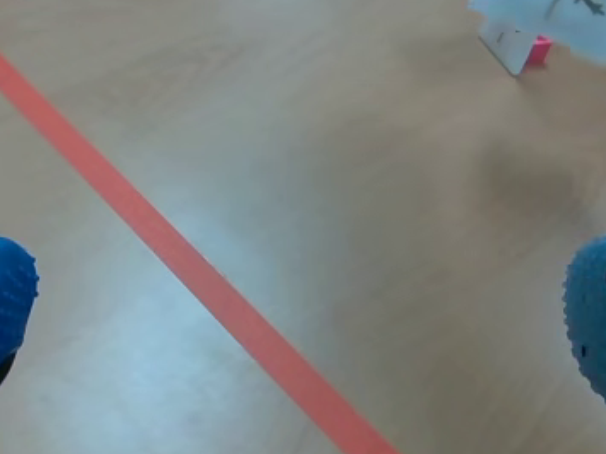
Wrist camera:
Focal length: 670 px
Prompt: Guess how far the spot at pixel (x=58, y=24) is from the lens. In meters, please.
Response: Looks like 0.45 meters.

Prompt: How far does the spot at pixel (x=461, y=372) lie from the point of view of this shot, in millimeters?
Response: The spot at pixel (x=461, y=372) sits about 336 millimeters away.

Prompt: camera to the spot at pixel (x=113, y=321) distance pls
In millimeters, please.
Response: About 321 millimeters.

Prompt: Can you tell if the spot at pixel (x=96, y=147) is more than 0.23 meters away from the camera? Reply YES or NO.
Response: YES.

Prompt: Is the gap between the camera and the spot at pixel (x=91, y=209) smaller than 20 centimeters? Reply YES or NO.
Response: NO.

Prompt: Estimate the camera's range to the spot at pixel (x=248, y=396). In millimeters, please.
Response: About 309 millimeters.

